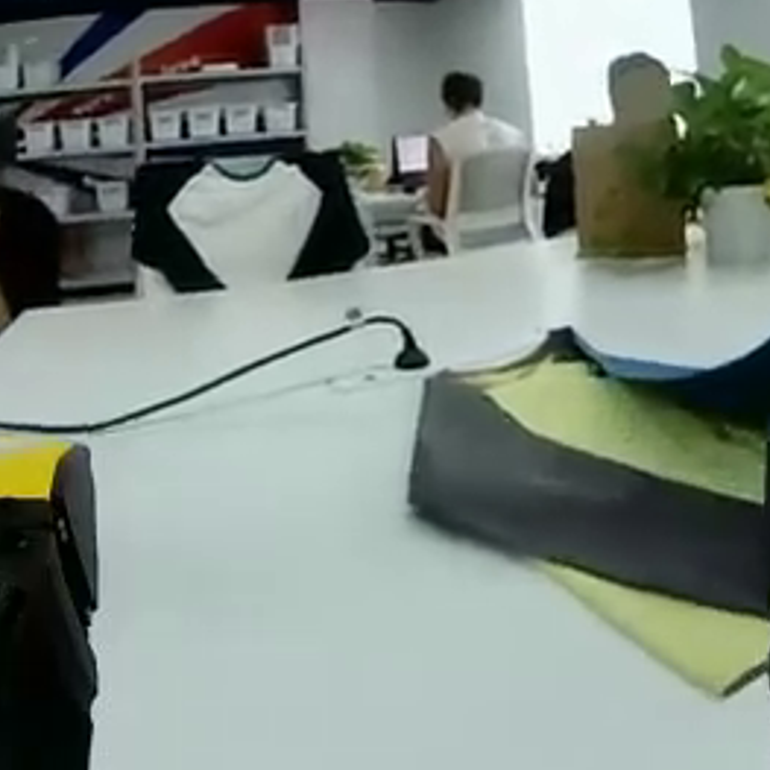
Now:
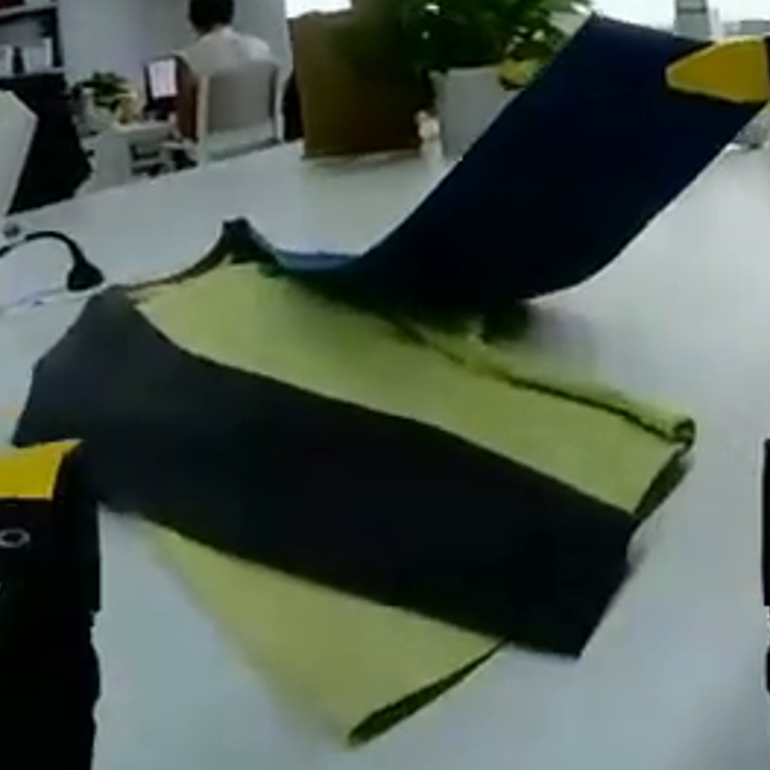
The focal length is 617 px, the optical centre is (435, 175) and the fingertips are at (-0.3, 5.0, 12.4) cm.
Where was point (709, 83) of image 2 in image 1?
out of view
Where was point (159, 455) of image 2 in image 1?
[550, 517]
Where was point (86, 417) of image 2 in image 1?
[485, 488]
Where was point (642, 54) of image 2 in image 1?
out of view
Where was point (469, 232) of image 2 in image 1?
out of view
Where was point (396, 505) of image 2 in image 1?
[745, 554]
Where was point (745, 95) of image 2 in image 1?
out of view
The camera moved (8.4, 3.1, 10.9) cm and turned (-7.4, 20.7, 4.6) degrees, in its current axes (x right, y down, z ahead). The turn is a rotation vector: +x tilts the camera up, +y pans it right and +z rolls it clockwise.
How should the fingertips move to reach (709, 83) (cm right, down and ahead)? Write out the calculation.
Same point in image 1: out of view, so can't triangulate
Depth ≈ 24.4 cm
Right of the camera ≈ 11.7 cm
Down from the camera ≈ -3.9 cm
Offset = (right, down, depth) - fingertips = (11.7, -3.9, 24.4) - (-0.3, 5.0, 12.4) = (12.0, -8.9, 12.0) cm
Between the fingers? no
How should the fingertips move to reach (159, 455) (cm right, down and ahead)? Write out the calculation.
Same point in image 1: (550, 517)
Lens distortion: too large to triangulate
Depth ≈ 22.8 cm
Right of the camera ≈ -12.0 cm
Down from the camera ≈ 12.1 cm
Offset = (right, down, depth) - fingertips = (-12.0, 12.1, 22.8) - (-0.3, 5.0, 12.4) = (-11.7, 7.1, 10.4) cm
Between the fingers? no
